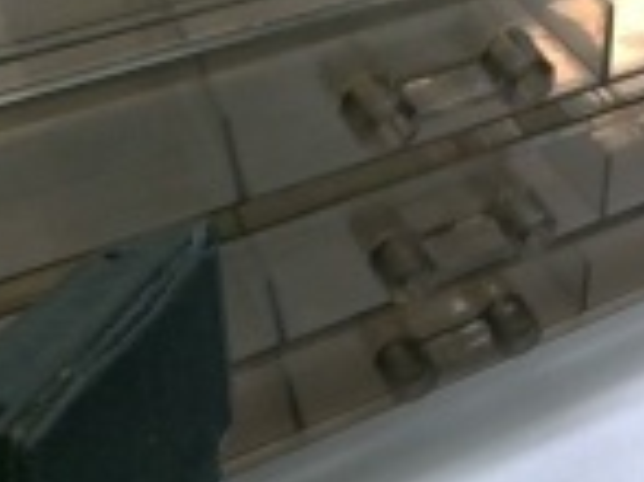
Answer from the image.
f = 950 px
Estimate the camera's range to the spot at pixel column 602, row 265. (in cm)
about 21.6 centimetres

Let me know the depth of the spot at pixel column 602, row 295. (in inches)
about 8.8 inches

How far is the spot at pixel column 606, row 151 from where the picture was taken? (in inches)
about 7.3 inches

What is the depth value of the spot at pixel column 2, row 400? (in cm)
about 7.0 centimetres

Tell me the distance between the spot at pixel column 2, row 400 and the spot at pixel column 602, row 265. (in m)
about 0.170 metres

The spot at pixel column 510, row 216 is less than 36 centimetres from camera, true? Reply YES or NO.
YES

